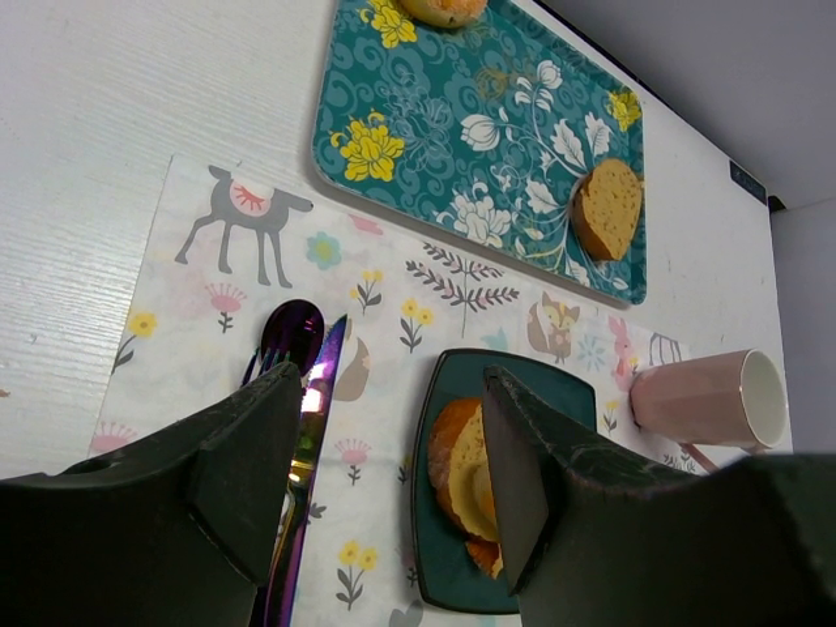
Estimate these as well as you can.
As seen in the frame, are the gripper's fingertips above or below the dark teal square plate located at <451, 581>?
above

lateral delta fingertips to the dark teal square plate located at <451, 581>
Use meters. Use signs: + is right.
0.034

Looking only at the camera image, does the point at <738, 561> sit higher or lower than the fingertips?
lower

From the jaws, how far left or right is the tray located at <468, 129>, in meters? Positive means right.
0.056

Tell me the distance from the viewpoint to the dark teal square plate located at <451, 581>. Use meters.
0.339

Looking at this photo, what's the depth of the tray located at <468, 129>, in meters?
0.452

